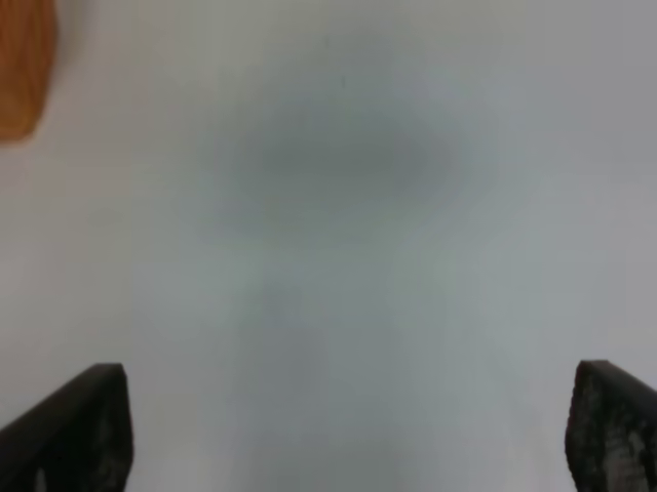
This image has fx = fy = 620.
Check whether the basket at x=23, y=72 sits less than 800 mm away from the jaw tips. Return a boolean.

True

